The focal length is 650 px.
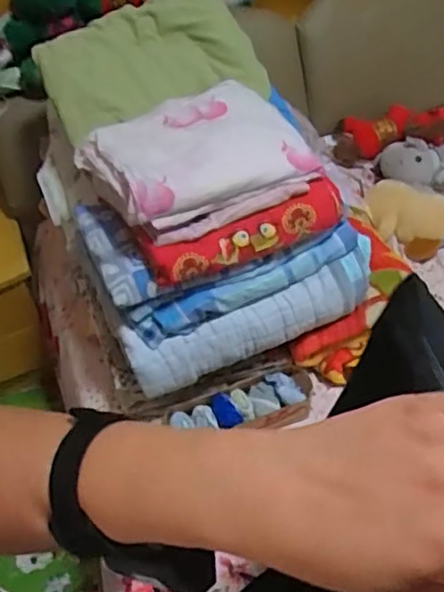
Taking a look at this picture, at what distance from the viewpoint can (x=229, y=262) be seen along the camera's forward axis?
3.474 ft

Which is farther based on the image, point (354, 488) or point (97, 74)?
point (97, 74)

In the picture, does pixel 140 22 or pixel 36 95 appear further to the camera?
pixel 36 95

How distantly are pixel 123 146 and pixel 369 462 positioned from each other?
970 mm

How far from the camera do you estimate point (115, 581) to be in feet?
3.46

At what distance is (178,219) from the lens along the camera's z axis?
3.350ft

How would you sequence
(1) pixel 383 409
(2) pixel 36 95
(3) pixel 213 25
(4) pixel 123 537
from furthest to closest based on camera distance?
(2) pixel 36 95
(3) pixel 213 25
(4) pixel 123 537
(1) pixel 383 409

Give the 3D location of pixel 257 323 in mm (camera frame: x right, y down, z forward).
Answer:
(64, 50, 1157)

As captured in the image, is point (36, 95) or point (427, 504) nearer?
point (427, 504)

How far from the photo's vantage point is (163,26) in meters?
1.37

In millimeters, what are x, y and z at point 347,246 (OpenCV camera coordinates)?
(228, -89, 1188)

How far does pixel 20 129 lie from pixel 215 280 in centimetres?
79.8

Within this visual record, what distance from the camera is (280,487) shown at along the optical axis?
0.28 m

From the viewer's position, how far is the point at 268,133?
1.10 metres

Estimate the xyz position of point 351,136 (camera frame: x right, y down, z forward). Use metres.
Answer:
(0.362, -0.445, 1.831)

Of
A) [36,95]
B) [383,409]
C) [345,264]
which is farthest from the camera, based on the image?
[36,95]

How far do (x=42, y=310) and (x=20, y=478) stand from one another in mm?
1368

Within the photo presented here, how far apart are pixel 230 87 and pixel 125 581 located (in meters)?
0.88

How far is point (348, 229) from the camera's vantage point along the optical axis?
3.912 feet

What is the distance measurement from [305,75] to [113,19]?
2.691ft

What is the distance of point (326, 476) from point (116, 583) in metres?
0.90

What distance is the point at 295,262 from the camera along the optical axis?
1146mm

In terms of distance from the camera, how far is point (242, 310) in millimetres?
1155
